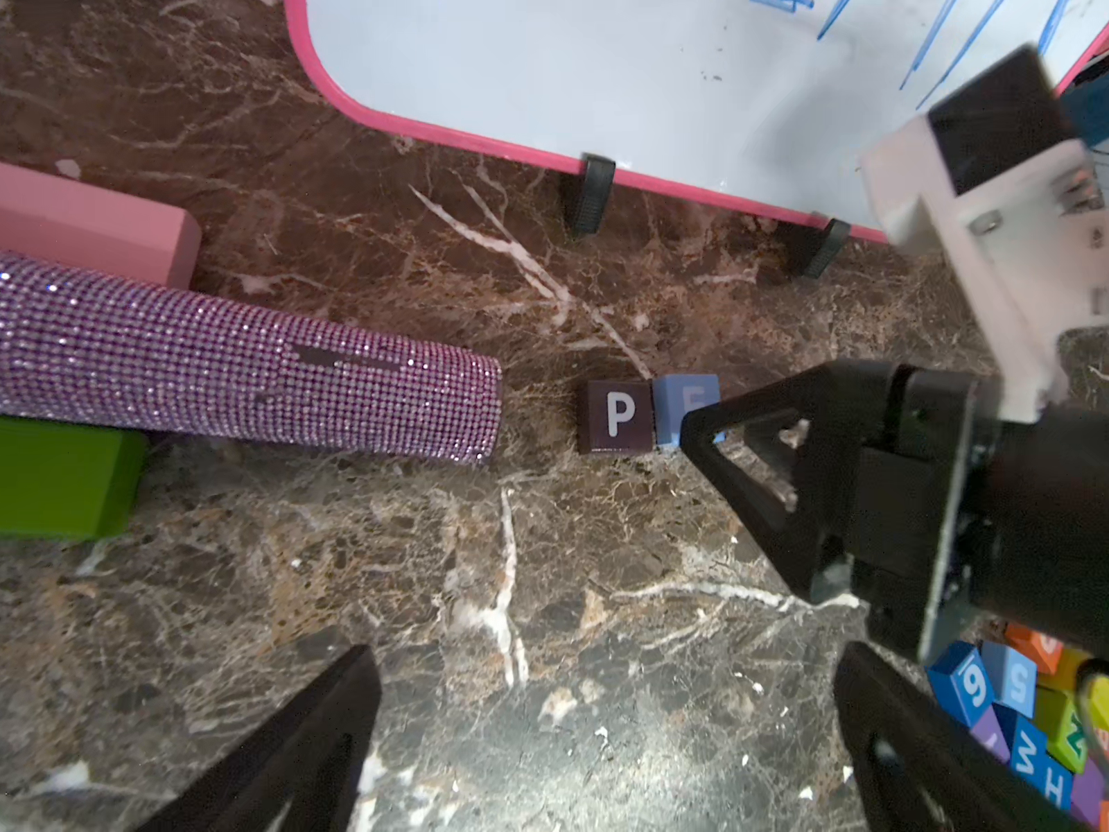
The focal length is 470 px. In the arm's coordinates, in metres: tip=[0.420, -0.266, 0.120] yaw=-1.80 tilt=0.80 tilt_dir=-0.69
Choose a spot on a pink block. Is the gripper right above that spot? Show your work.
Pink block: at (66, 223)
Where the gripper would land: (499, 596)
Error right in the image ≈ -0.136 m
Error up in the image ≈ 0.107 m
Image right, in the arm's axes = (cos(yaw), sin(yaw)) = (cos(-1.80), sin(-1.80)) = (-0.227, -0.974)
Image up, in the arm's axes = (-sin(yaw), cos(yaw)) = (0.974, -0.227)
Move = error right * image right + error up * image up = -0.136 * (-0.227, -0.974) + 0.107 * (0.974, -0.227) = (0.135, 0.108) m
New position = tip + move = (0.420, -0.266) + (0.135, 0.108) = (0.555, -0.158) m
Distance to move = sqrt(0.135^2 + 0.108^2) = 0.173 m
Lined up (within 0.02 m)? 0.173 >= 0.02, so no
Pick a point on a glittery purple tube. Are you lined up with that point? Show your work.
Glittery purple tube: at (225, 381)
Where the gripper would land: (499, 596)
Error right in the image ≈ -0.086 m
Error up in the image ≈ 0.062 m
Image right, in the arm's axes = (cos(yaw), sin(yaw)) = (cos(-1.80), sin(-1.80)) = (-0.227, -0.974)
Image up, in the arm's axes = (-sin(yaw), cos(yaw)) = (0.974, -0.227)
Move = error right * image right + error up * image up = -0.086 * (-0.227, -0.974) + 0.062 * (0.974, -0.227) = (0.080, 0.070) m
New position = tip + move = (0.420, -0.266) + (0.080, 0.070) = (0.500, -0.196) m
Distance to move = sqrt(0.080^2 + 0.070^2) = 0.106 m
Lined up (within 0.02 m)? 0.106 >= 0.02, so no
